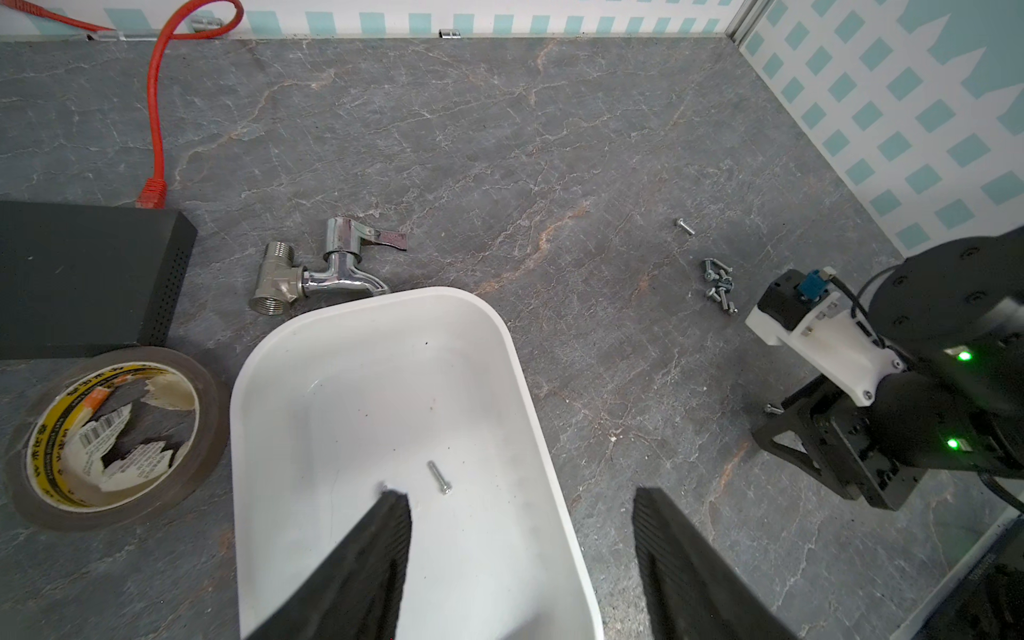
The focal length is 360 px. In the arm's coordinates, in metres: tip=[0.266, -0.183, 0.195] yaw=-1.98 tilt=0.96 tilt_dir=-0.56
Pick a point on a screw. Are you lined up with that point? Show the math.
Screw: at (446, 487)
Spot straight below the gripper: (461, 509)
Error right in the image ~ -0.012 m
Error up in the image ~ 0.012 m
Image right, in the arm's axes = (cos(yaw), sin(yaw)) = (cos(-1.98), sin(-1.98)) = (-0.398, -0.917)
Image up, in the arm's axes = (-sin(yaw), cos(yaw)) = (0.917, -0.398)
Move = error right * image right + error up * image up = -0.012 * (-0.398, -0.917) + 0.012 * (0.917, -0.398) = (0.016, 0.006) m
New position = tip + move = (0.266, -0.183) + (0.016, 0.006) = (0.282, -0.177) m
Distance to move = sqrt(0.016**2 + 0.006**2) = 0.017 m
Lined up (within 0.02 m)? 0.017 < 0.02, so yes
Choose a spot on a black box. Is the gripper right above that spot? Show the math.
Black box: at (94, 265)
Spot straight below the gripper: (461, 509)
Error right in the image ~ -0.257 m
Error up in the image ~ 0.136 m
Image right, in the arm's axes = (cos(yaw), sin(yaw)) = (cos(-1.98), sin(-1.98)) = (-0.398, -0.917)
Image up, in the arm's axes = (-sin(yaw), cos(yaw)) = (0.917, -0.398)
Move = error right * image right + error up * image up = -0.257 * (-0.398, -0.917) + 0.136 * (0.917, -0.398) = (0.227, 0.182) m
New position = tip + move = (0.266, -0.183) + (0.227, 0.182) = (0.493, -0.001) m
Distance to move = sqrt(0.227**2 + 0.182**2) = 0.291 m
Lined up (within 0.02 m)? 0.291 >= 0.02, so no
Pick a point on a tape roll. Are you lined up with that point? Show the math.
Tape roll: at (115, 494)
Spot straight below the gripper: (461, 509)
Error right in the image ~ -0.204 m
Error up in the image ~ 0.008 m
Image right, in the arm's axes = (cos(yaw), sin(yaw)) = (cos(-1.98), sin(-1.98)) = (-0.398, -0.917)
Image up, in the arm's axes = (-sin(yaw), cos(yaw)) = (0.917, -0.398)
Move = error right * image right + error up * image up = -0.204 * (-0.398, -0.917) + 0.008 * (0.917, -0.398) = (0.089, 0.184) m
New position = tip + move = (0.266, -0.183) + (0.089, 0.184) = (0.355, 0.001) m
Distance to move = sqrt(0.089**2 + 0.184**2) = 0.204 m
Lined up (within 0.02 m)? 0.204 >= 0.02, so no
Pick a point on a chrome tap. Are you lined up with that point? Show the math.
Chrome tap: at (286, 283)
Spot straight below the gripper: (461, 509)
Error right in the image ~ -0.143 m
Error up in the image ~ 0.141 m
Image right, in the arm's axes = (cos(yaw), sin(yaw)) = (cos(-1.98), sin(-1.98)) = (-0.398, -0.917)
Image up, in the arm's axes = (-sin(yaw), cos(yaw)) = (0.917, -0.398)
Move = error right * image right + error up * image up = -0.143 * (-0.398, -0.917) + 0.141 * (0.917, -0.398) = (0.186, 0.075) m
New position = tip + move = (0.266, -0.183) + (0.186, 0.075) = (0.452, -0.108) m
Distance to move = sqrt(0.186**2 + 0.075**2) = 0.201 m
Lined up (within 0.02 m)? 0.201 >= 0.02, so no
